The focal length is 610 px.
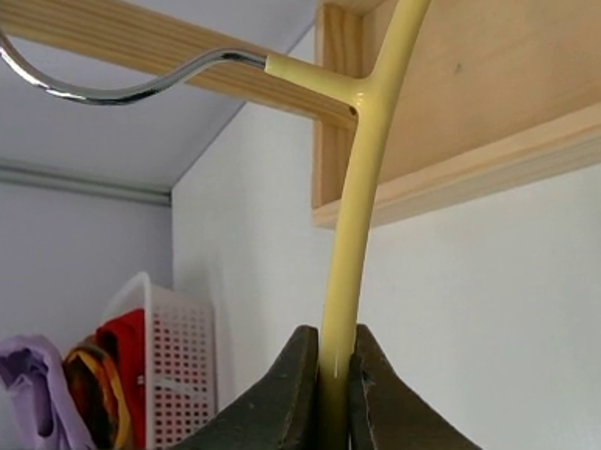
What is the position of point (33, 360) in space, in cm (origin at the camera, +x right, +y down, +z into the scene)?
(-30.5, 15.7, 71.4)

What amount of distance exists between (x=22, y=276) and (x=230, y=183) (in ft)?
1.268

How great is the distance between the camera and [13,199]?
1025 millimetres

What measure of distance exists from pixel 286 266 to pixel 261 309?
0.074 metres

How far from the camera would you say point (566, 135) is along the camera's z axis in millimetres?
340

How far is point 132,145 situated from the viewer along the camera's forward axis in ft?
3.259

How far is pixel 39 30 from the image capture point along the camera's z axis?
44.2cm

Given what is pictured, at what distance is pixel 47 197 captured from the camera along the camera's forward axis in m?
1.055

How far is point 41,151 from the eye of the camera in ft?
3.246

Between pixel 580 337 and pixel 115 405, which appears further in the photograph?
pixel 115 405

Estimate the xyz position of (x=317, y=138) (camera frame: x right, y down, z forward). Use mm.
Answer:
(17, -81, 579)

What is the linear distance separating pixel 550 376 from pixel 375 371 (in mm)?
316

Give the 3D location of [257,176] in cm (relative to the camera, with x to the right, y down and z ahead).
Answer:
(-5.5, -6.2, 80.1)

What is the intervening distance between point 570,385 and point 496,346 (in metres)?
0.065

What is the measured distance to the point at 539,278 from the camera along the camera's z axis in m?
0.397

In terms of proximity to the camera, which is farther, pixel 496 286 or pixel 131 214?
pixel 131 214

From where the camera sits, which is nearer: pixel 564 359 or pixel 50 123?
pixel 564 359

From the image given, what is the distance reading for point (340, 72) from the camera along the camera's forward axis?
1.950 feet

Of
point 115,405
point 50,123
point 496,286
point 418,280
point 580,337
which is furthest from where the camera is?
point 50,123

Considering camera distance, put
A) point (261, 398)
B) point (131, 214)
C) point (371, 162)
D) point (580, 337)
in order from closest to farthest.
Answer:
point (261, 398), point (371, 162), point (580, 337), point (131, 214)

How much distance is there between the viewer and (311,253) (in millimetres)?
658

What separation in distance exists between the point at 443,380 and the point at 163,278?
74.5 cm

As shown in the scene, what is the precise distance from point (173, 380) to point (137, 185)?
455mm
